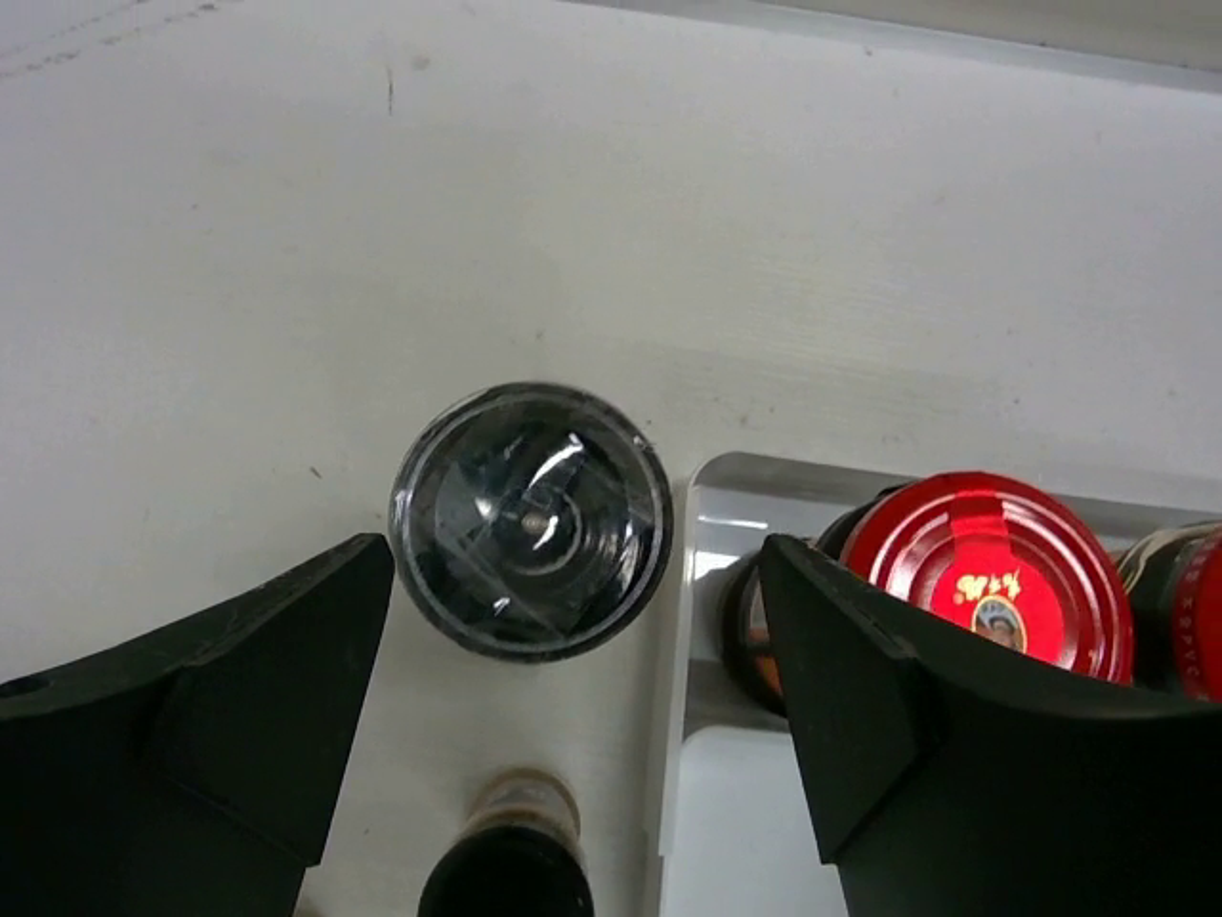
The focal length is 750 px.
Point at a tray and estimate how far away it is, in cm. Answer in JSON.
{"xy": [732, 839], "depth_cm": 26.9}
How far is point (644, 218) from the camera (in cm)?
32.8
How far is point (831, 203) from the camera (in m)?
0.336
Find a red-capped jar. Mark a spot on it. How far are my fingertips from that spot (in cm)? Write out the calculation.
Where the fingertips would meet: pixel (573, 552), depth ≈ 14.9 cm
Red-capped jar: pixel (974, 545), depth ≈ 16.1 cm
Forward = object depth - fingertip depth = 16.1 - 14.9 = 1.2 cm
Right of the fingertips ≈ 8.7 cm
Down from the fingertips ≈ 0.0 cm
Distance = √(forward² + right² + down²) = √(1.2² + 8.7² + 0.0²) = 8.8 cm
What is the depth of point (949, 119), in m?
0.351
